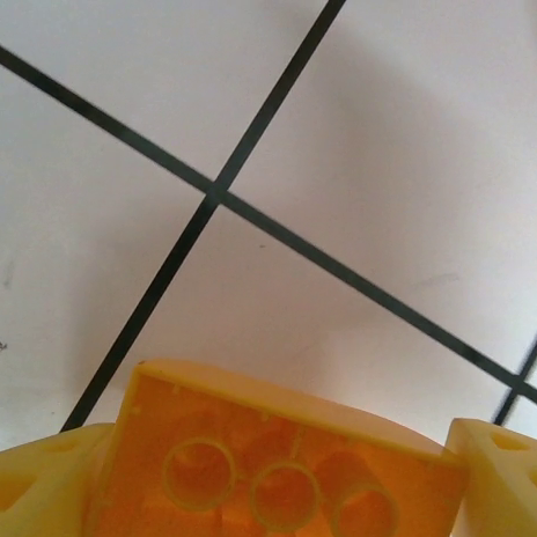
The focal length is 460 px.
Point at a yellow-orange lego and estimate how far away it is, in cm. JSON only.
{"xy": [228, 463], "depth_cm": 8.2}
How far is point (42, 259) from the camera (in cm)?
10.7
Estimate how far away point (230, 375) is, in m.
0.106
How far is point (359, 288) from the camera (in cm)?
12.0
